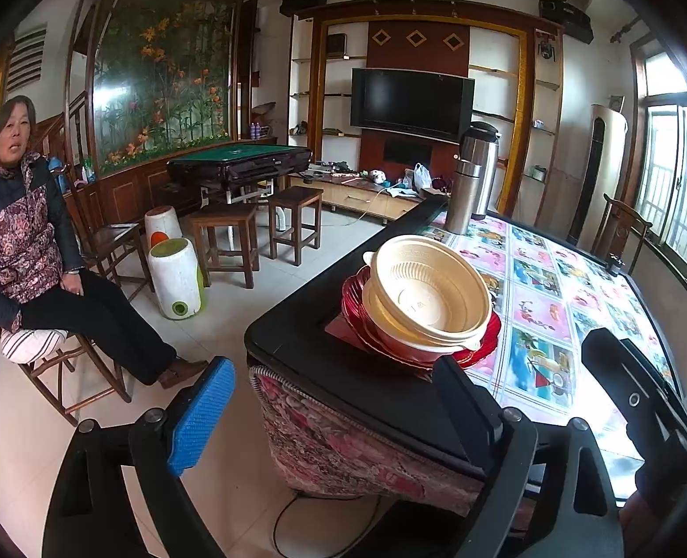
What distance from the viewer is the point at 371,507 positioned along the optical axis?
2.163 ft

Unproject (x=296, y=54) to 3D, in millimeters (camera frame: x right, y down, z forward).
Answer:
(-517, -2648, 2348)

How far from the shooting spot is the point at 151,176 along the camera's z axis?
206.9cm

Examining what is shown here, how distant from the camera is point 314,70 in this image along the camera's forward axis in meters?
2.419

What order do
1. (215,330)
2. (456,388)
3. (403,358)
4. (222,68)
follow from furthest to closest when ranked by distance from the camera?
(222,68) > (215,330) > (403,358) > (456,388)

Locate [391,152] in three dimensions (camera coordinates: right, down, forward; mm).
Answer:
(515, -1333, 2623)

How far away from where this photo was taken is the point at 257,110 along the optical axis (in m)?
2.973

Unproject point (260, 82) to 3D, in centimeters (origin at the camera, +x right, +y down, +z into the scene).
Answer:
(-108.4, -267.0, 284.8)

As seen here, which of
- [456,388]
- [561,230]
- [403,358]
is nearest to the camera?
[456,388]

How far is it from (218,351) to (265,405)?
100.0 cm

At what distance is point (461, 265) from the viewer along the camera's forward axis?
317 mm

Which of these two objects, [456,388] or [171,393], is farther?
[171,393]

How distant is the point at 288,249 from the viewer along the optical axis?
2040mm

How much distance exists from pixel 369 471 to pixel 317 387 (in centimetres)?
12.2

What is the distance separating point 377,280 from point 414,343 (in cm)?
6.9

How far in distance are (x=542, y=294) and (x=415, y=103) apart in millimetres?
2423

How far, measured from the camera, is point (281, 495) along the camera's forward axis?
670mm

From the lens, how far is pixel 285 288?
163.4 cm

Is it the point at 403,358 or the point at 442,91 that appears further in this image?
the point at 442,91

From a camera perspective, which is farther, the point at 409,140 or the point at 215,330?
the point at 409,140

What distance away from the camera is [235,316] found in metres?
1.386

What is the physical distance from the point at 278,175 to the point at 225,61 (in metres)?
2.146

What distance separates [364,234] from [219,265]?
1.247 metres
